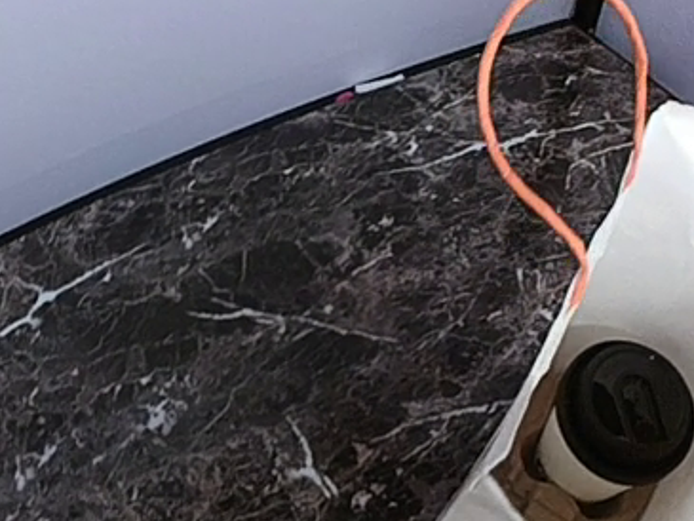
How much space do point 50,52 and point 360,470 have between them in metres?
0.425

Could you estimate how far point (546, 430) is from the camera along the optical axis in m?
0.384

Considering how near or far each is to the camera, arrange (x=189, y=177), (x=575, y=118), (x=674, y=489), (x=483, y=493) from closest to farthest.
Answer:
(x=483, y=493), (x=674, y=489), (x=189, y=177), (x=575, y=118)

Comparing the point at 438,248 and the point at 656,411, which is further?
the point at 438,248

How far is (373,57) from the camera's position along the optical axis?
731mm

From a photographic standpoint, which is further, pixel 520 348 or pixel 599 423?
pixel 520 348

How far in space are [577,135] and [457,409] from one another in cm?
36.5

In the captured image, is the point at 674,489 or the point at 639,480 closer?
the point at 639,480

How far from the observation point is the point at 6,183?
557 millimetres

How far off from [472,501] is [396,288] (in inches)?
13.80

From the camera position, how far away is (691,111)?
28.0 centimetres

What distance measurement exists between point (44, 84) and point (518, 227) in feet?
1.461

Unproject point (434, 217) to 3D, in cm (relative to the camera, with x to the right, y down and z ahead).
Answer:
(8.0, -3.9, 59.5)

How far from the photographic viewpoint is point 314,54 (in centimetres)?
67.7

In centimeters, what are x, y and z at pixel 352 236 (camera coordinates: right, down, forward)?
(0.5, -2.1, 57.6)

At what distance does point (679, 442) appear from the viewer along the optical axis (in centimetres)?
32.4

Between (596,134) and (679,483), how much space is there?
449 mm

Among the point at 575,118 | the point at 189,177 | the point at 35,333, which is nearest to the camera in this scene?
the point at 35,333

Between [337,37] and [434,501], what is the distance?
19.00 inches

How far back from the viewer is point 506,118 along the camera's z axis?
694 mm

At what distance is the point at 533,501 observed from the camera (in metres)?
0.384

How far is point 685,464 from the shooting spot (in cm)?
34.7

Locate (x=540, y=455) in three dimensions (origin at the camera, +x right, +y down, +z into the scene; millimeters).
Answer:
(125, 120, 389)
